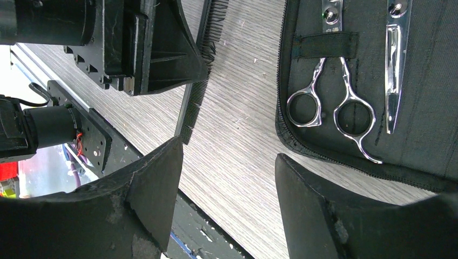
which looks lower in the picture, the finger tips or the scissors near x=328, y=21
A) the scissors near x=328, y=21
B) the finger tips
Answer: B) the finger tips
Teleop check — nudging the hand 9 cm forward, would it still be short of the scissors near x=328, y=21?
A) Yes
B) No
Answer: B) No
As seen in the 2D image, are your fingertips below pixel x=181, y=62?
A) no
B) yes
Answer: B) yes
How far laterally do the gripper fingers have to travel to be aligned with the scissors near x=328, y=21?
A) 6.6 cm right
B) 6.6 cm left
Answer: A) 6.6 cm right
